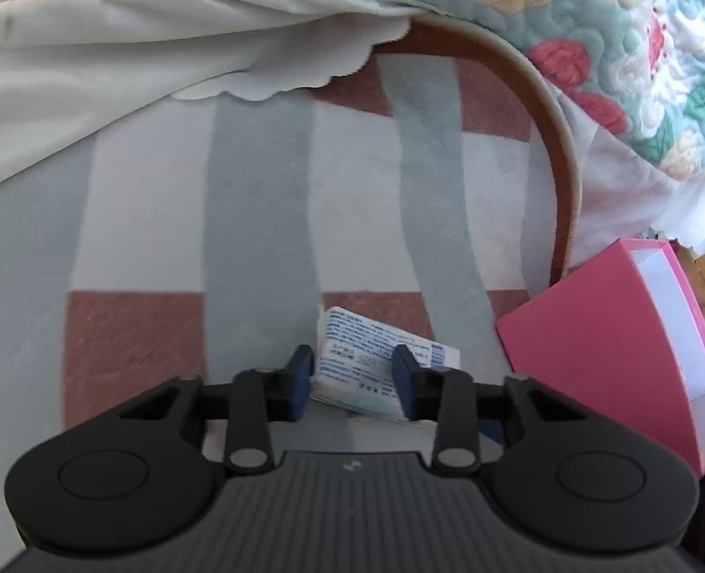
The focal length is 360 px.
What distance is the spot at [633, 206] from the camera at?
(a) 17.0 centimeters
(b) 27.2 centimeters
b
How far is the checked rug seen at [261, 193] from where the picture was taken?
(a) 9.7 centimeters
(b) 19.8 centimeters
b
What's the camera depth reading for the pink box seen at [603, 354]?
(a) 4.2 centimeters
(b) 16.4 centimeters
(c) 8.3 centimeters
b
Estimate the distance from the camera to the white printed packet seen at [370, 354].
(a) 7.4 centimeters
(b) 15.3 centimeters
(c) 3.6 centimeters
b
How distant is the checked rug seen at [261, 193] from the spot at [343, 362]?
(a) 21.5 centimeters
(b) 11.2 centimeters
b
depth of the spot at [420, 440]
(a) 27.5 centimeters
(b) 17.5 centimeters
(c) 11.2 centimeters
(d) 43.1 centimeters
b
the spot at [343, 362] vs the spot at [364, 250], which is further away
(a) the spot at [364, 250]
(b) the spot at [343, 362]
a
